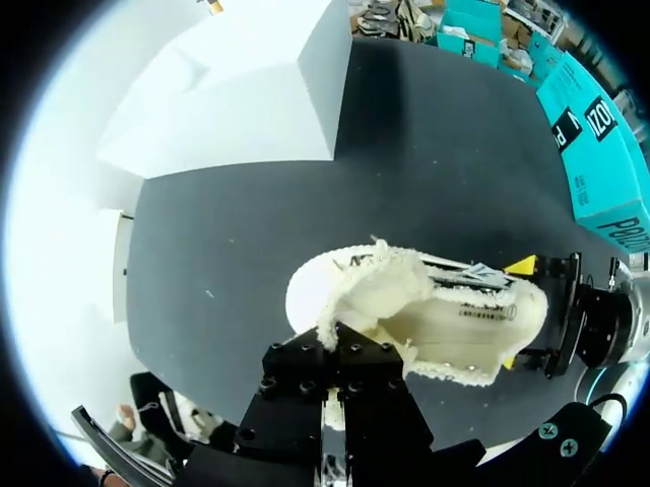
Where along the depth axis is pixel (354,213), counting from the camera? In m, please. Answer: 0.219 m
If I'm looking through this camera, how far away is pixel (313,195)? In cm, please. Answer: 22.9 cm
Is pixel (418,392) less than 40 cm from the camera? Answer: Yes
